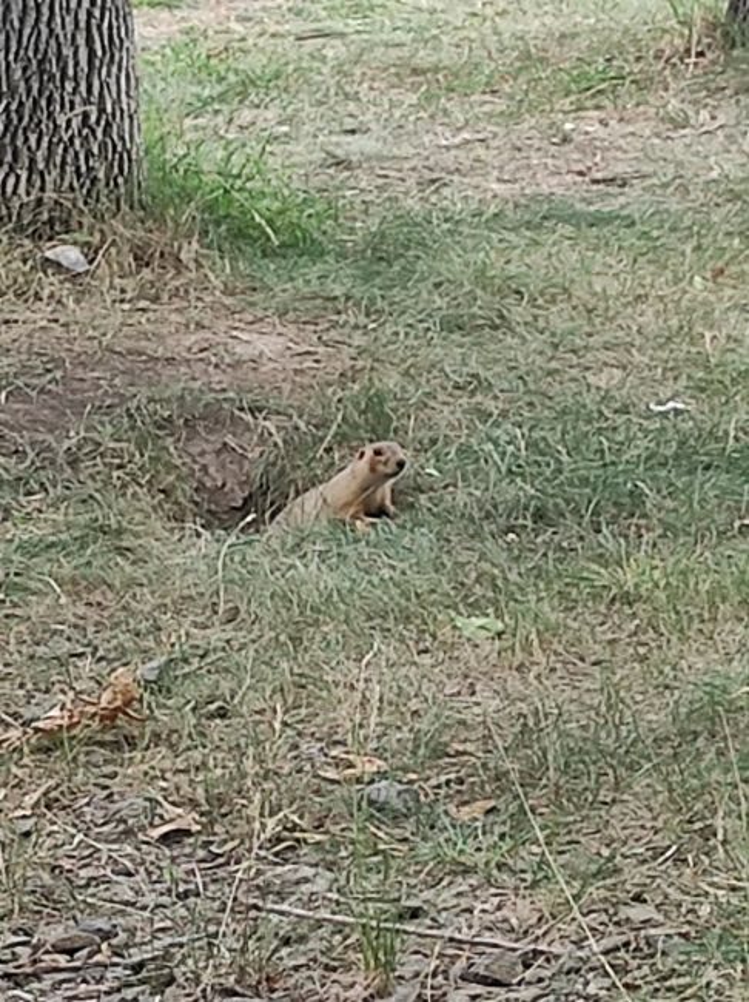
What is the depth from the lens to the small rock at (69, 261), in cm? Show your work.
Edges: (47, 248), (88, 270)
Real size parallel to the image plane ≈ 12.4 cm
Size in the image = √((88 − 47)² + (270 − 248)²) = 47 px
Focal length ≈ 2040 px
Distance = focal length × real size ÷ size in the image = 2040 × 12.4 ÷ 47 = 538.2 cm
